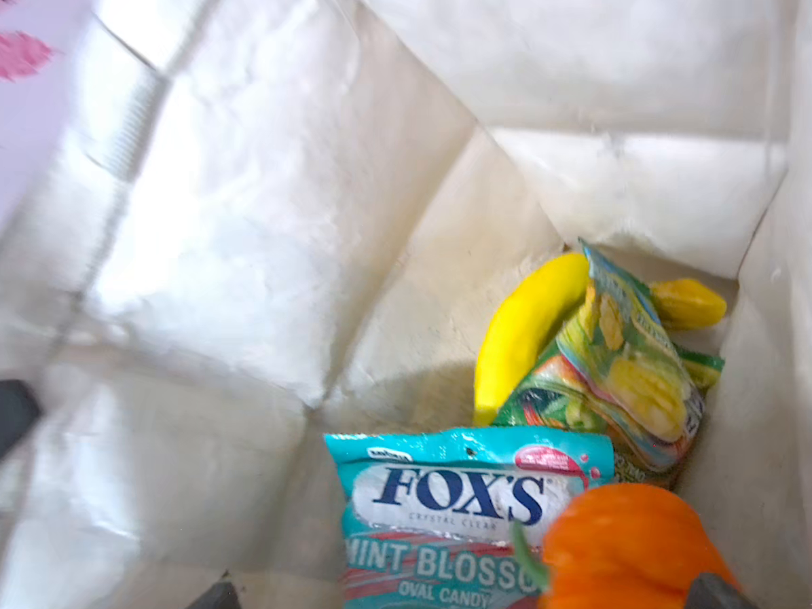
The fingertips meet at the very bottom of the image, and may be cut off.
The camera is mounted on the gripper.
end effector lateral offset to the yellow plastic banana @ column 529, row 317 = 0.040 metres right.
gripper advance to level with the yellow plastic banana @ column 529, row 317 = 0.172 metres.
